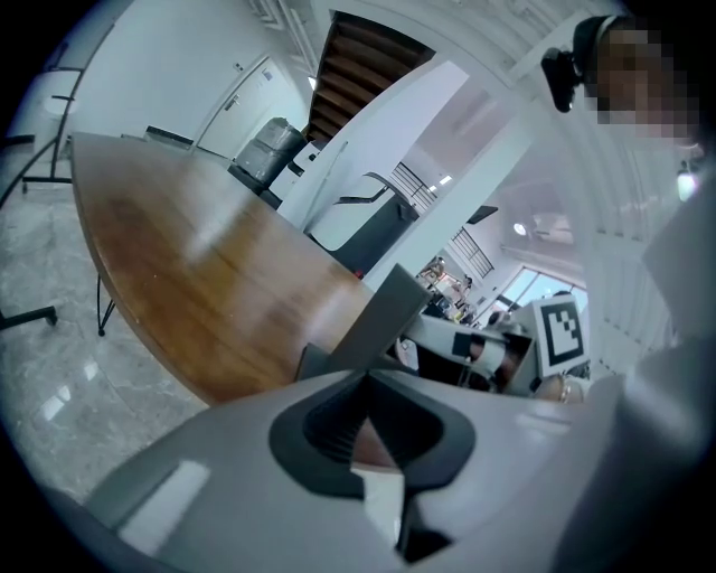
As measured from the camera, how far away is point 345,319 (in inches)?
13.81

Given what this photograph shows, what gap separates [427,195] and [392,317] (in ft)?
24.362

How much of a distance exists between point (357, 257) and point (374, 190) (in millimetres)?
598

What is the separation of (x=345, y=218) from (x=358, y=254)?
331 millimetres

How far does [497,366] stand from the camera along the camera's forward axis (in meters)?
0.121

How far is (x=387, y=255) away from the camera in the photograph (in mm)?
1125

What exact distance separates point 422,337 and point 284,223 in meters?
0.599

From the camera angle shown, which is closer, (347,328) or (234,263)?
(234,263)

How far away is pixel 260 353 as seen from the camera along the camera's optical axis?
0.157m

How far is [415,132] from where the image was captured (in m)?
2.279

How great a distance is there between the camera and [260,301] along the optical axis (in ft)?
0.701

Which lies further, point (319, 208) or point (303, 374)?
point (319, 208)

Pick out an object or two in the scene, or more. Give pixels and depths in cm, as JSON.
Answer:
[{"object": "pen holder", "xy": [386, 317], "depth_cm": 14.3}]

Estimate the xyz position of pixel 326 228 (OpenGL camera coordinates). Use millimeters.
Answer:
(-297, 506, -1419)

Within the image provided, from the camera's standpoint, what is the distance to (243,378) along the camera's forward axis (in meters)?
0.124

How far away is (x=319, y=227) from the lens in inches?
56.69

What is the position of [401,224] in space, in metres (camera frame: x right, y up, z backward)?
(0.342, 0.519, -1.338)

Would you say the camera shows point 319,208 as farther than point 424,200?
No
